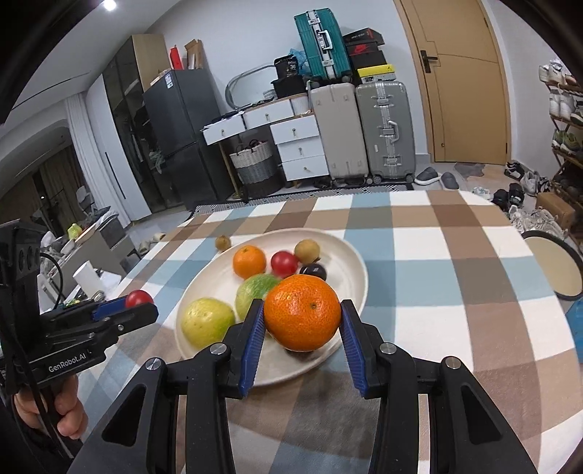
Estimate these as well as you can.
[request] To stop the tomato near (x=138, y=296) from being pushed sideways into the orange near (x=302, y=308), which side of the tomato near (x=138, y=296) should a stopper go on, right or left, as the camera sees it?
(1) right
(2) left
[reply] (1) right
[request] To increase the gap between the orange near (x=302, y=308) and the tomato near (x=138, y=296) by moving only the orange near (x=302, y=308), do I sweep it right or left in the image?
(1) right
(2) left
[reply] (1) right
